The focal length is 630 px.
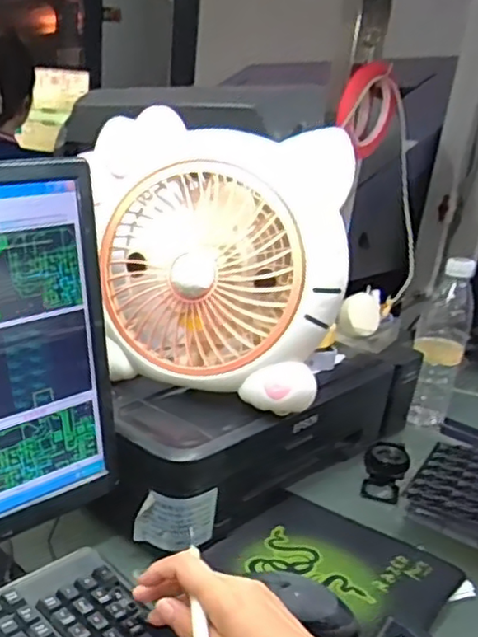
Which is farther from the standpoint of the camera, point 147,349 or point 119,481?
point 147,349

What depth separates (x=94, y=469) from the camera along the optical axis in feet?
1.848

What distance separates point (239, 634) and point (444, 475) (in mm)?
410

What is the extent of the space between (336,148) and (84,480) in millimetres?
364

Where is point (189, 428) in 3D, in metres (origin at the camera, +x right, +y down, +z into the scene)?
(-0.048, 0.107, 0.602)

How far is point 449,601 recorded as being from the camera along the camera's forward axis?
0.608m

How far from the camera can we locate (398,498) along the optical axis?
2.508 feet

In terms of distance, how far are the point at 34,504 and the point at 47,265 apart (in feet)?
0.682

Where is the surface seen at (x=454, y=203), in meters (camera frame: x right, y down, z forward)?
(0.601, -0.307, 2.124)

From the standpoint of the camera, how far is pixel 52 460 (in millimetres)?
526

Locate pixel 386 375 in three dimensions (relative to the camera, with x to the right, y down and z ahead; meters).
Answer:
(0.178, 0.079, 0.848)

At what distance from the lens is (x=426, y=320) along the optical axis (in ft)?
3.205

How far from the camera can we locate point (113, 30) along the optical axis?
2709mm

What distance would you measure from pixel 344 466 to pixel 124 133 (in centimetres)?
49.0

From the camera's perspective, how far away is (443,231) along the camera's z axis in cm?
217.9

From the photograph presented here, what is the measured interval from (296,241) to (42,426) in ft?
0.916

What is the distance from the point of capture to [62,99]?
2.367 meters

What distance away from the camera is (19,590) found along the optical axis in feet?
1.525

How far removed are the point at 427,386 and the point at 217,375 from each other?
46.3 cm
